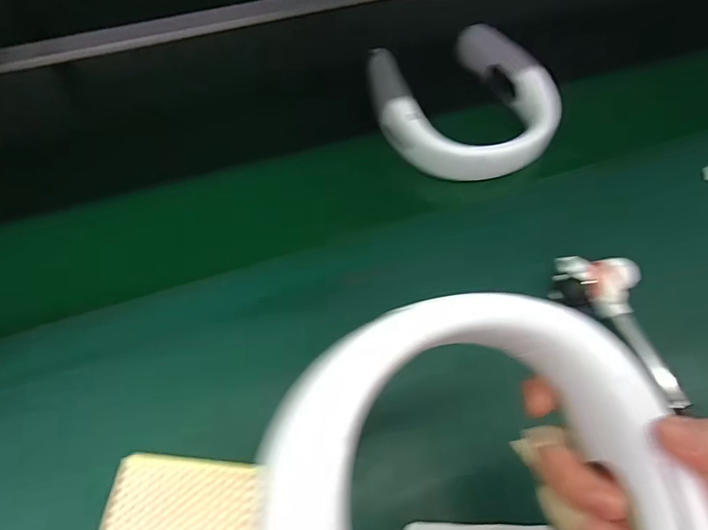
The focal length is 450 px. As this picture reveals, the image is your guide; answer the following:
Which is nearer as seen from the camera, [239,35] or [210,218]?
[210,218]

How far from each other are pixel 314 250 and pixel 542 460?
0.32m

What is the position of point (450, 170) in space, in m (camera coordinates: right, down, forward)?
(0.098, -0.097, 0.453)

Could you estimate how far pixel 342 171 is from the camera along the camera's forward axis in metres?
0.48

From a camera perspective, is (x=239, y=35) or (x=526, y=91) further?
(x=239, y=35)

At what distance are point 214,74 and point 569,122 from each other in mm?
590

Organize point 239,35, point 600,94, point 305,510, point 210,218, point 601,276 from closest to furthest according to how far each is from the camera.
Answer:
1. point 305,510
2. point 601,276
3. point 210,218
4. point 600,94
5. point 239,35

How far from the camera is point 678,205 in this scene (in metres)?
0.49

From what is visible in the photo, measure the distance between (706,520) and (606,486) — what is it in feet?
0.12

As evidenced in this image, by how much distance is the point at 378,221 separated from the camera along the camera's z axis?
473mm

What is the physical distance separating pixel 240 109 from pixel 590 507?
80.1 cm

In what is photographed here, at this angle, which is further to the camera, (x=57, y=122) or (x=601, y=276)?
(x=57, y=122)

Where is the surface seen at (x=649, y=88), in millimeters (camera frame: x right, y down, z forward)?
(315, -189, 474)

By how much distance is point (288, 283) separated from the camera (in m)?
0.47

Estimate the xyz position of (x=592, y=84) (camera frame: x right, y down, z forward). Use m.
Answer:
(0.278, -0.211, 0.520)

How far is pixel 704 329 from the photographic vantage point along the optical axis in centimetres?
105.1

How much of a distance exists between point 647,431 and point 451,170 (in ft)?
1.04

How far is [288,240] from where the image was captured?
18.72 inches

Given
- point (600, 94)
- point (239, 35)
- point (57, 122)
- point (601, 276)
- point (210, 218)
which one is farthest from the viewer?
point (57, 122)

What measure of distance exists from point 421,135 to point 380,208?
0.09m

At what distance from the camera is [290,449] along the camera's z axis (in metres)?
0.14

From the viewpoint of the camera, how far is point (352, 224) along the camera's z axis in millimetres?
479

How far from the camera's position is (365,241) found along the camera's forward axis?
18.68 inches
